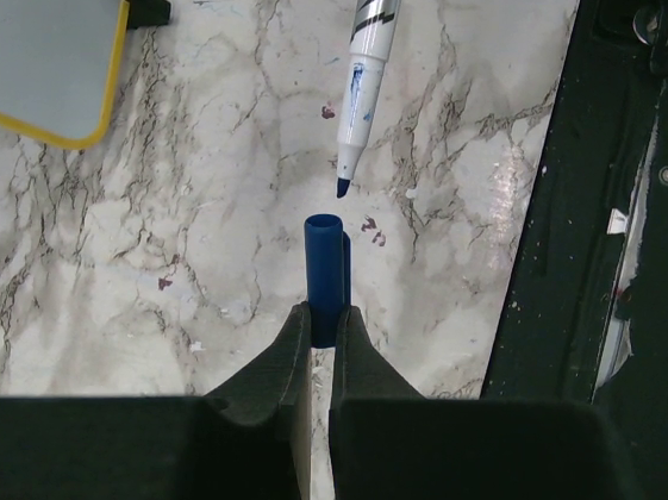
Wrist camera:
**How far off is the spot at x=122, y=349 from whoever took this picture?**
~29.8 centimeters

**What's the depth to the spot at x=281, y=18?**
~31.9 centimeters

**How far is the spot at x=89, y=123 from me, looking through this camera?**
~28.9 centimeters

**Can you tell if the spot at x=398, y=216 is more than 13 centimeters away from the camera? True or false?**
true

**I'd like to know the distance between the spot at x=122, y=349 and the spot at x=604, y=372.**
~29.7 centimeters

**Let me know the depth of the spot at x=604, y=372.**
~26.9 centimeters

